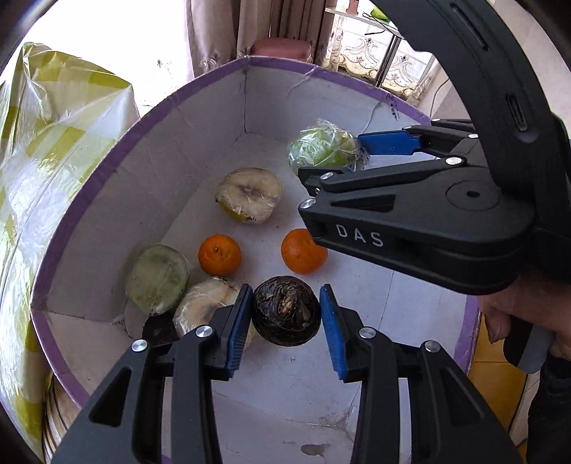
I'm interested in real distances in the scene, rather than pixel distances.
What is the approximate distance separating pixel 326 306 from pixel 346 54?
1782 mm

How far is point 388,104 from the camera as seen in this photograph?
18.3 centimetres

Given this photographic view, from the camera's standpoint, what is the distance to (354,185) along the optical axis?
8.4 cm

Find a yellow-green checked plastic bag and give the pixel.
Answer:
(54, 143)

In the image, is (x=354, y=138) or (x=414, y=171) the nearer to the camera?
(x=414, y=171)

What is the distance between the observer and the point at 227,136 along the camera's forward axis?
0.24m

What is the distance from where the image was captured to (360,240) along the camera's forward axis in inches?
2.83

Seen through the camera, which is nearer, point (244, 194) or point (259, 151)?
point (244, 194)

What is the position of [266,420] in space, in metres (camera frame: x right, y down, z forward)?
(-0.017, 0.157, 0.139)

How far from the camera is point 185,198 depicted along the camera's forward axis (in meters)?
0.22

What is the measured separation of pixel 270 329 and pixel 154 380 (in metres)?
0.06

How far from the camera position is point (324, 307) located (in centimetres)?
10.8

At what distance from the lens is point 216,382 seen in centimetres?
15.4

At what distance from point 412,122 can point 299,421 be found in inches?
12.42

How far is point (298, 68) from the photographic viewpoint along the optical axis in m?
0.18

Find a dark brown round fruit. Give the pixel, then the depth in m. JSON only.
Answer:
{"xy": [286, 311], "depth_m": 0.108}

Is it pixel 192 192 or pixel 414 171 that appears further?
pixel 192 192

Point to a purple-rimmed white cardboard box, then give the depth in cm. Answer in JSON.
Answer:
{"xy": [150, 118], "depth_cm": 12.7}

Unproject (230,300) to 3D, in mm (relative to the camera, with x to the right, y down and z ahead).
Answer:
(-43, 48, 159)

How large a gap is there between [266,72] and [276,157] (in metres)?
0.11
